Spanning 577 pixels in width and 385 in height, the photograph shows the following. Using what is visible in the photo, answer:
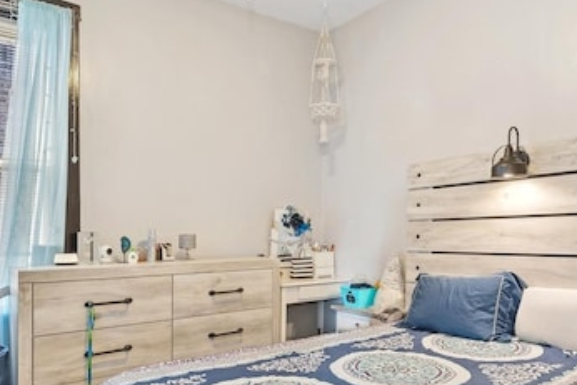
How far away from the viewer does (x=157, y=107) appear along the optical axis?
3341 millimetres

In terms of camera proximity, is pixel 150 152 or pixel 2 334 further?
pixel 150 152

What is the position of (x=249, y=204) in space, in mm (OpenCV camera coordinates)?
(-306, 109, 3713)

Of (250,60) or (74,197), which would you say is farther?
(250,60)

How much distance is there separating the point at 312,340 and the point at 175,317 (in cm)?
93

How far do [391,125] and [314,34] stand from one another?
1.21m

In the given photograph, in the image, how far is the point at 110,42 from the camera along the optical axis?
3.20 m

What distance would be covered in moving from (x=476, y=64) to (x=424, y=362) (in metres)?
2.02

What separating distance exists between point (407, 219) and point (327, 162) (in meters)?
1.10

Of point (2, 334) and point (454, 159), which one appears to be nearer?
point (2, 334)

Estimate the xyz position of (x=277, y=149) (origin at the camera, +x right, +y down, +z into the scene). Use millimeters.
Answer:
(-85, -334, 3932)

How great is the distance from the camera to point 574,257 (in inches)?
94.0

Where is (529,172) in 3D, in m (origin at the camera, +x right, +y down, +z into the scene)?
(1.34, -0.10, 2.62)

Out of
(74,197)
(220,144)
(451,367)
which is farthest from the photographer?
(220,144)

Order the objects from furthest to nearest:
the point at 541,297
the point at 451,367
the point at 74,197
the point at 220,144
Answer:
the point at 220,144 > the point at 74,197 > the point at 541,297 > the point at 451,367

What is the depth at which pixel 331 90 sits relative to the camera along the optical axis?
4124 mm

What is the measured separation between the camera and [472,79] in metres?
3.10

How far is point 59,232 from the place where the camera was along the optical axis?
2771mm

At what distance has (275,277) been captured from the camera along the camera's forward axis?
3193 millimetres

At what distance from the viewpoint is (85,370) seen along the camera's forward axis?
2.43 meters

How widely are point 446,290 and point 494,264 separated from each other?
1.33 ft

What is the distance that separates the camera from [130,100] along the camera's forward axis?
323cm

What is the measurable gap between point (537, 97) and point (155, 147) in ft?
7.92
